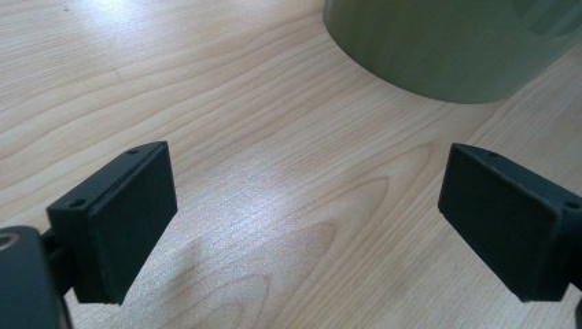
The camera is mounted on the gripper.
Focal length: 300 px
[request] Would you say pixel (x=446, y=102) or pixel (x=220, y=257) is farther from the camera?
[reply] pixel (x=446, y=102)
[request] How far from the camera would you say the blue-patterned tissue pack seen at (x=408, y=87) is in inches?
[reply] Can't see any blue-patterned tissue pack
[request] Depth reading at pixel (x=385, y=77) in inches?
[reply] 7.5
